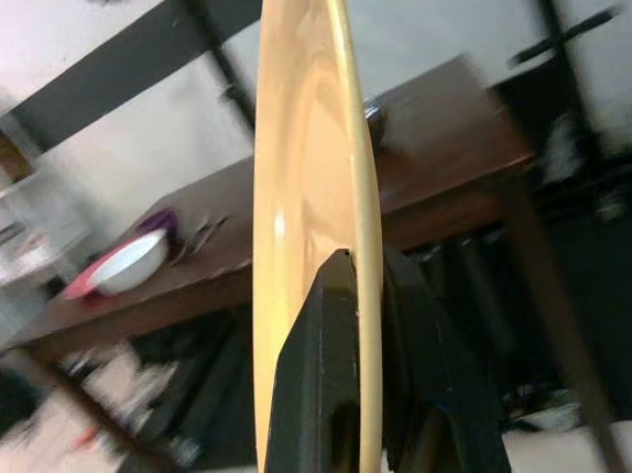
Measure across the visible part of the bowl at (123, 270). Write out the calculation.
True size ≈ 15.7 cm
Endpoints: (98, 289), (166, 241)
Apparent size = √((166 - 98)² + (289 - 241)²) = 83 px
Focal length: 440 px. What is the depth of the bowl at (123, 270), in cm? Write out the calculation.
Depth = focal length · true size / apparent size = 440 · 15.7 / 83 = 83.2 cm
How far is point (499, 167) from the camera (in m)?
0.467
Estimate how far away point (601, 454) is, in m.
0.674
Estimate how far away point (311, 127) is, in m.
0.166
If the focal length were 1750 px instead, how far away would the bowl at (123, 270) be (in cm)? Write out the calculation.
Depth = focal length · true size / apparent size = 1750 · 15.7 / 83 = 331.0 cm
